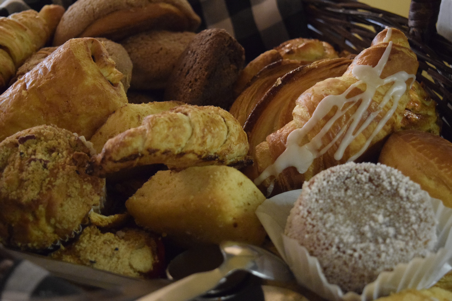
[INFO] larger camera distance the crumb-topped muffin seen at (x=362, y=221) or the dark baked crust seen at (x=207, y=71): The dark baked crust
[INFO] the crumb-topped muffin seen at (x=362, y=221) aperture needed: 0.068 meters
[INFO] breadth of the dark baked crust seen at (x=207, y=71): 0.064 meters
